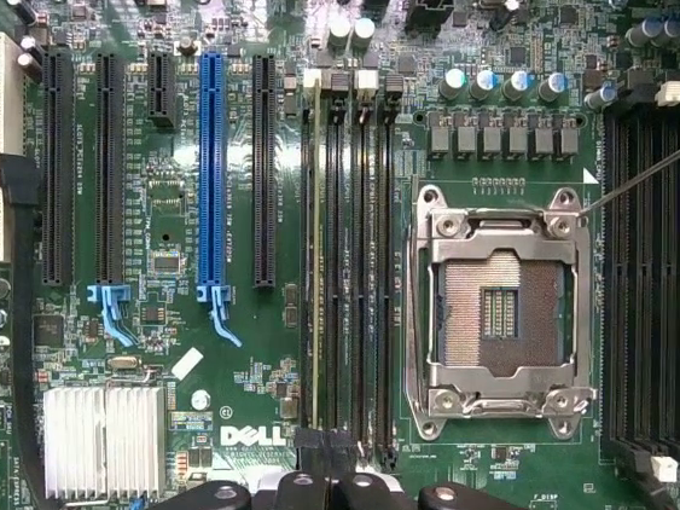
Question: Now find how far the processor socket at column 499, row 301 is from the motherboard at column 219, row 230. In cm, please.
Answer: 11.6

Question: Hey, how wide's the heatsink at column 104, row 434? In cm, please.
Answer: 4.4

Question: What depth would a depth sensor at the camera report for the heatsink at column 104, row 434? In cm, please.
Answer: 18.3

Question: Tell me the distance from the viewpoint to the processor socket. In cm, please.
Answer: 19.1

